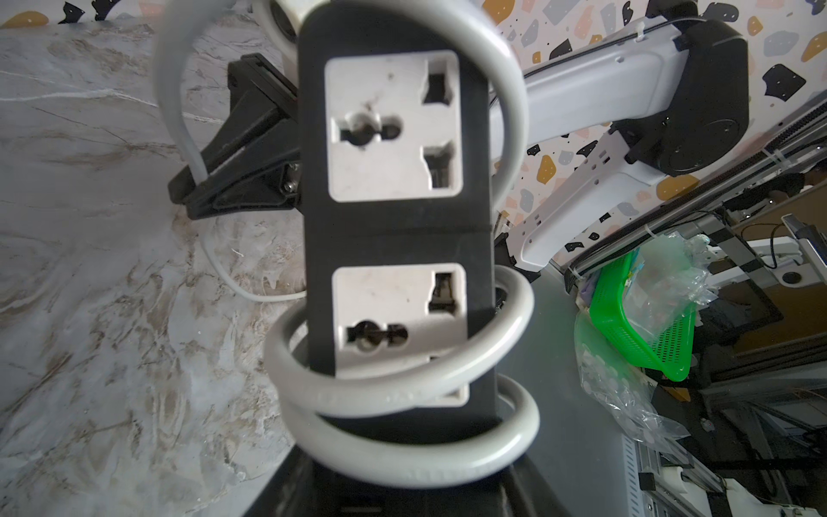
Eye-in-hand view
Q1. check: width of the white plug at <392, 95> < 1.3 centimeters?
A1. no

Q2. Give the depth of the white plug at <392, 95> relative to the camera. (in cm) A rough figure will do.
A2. 7 centimeters

